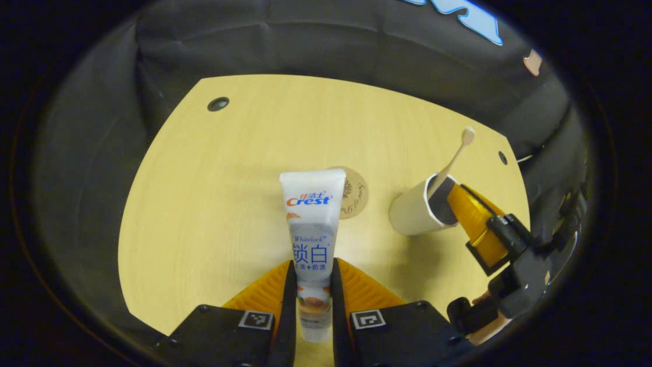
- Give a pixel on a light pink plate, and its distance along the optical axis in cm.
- The camera can't see the light pink plate from here.
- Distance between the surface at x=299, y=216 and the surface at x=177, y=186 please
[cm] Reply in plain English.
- The real-world distance between the surface at x=299, y=216 and the surface at x=177, y=186 is approximately 31.9 centimeters.
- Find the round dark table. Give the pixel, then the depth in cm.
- This image doesn't seem to have a round dark table in it.
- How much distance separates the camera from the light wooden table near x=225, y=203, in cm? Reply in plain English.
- Seen from the camera, the light wooden table near x=225, y=203 lies at a depth of 28.4 centimeters.
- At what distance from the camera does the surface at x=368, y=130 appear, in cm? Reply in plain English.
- The image puts the surface at x=368, y=130 at a depth of 38.9 centimeters.
